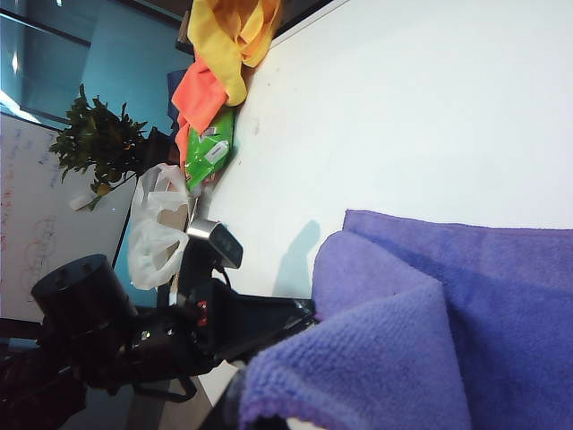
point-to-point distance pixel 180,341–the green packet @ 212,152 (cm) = 46
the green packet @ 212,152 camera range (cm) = 72
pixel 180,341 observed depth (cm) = 31
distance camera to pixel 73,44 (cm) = 283
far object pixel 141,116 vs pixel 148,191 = pixel 141,116
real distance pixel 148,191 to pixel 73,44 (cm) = 266
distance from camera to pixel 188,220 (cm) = 79
